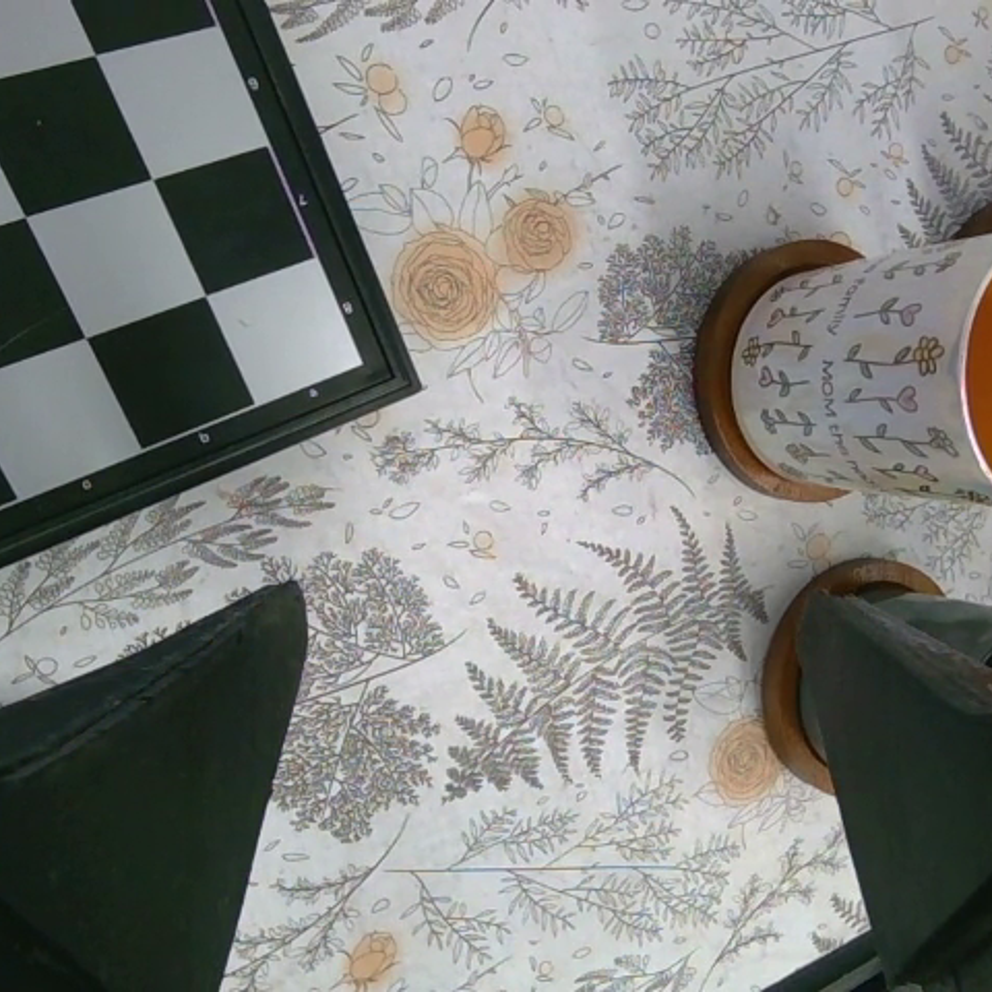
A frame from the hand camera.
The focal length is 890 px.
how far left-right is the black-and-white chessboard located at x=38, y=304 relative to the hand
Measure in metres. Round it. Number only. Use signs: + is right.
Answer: -0.15
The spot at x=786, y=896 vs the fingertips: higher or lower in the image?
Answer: lower
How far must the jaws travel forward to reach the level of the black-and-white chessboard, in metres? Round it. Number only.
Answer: 0.12
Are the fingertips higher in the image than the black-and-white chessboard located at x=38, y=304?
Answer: no
